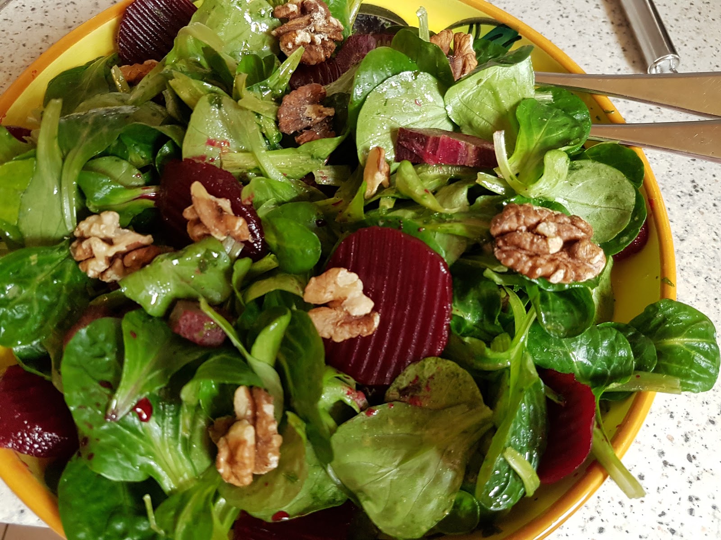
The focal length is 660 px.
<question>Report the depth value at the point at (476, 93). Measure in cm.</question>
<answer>Looks like 22.9 cm.</answer>
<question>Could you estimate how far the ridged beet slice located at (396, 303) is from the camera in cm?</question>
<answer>It's 19.6 cm away.</answer>
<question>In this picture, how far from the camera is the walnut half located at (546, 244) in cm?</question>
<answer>19.7 cm.</answer>
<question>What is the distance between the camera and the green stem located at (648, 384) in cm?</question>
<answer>Its depth is about 21.1 cm.</answer>
